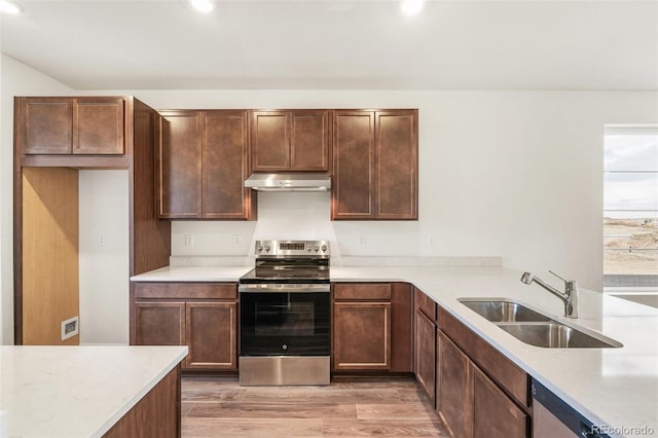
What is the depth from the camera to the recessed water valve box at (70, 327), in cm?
317.3
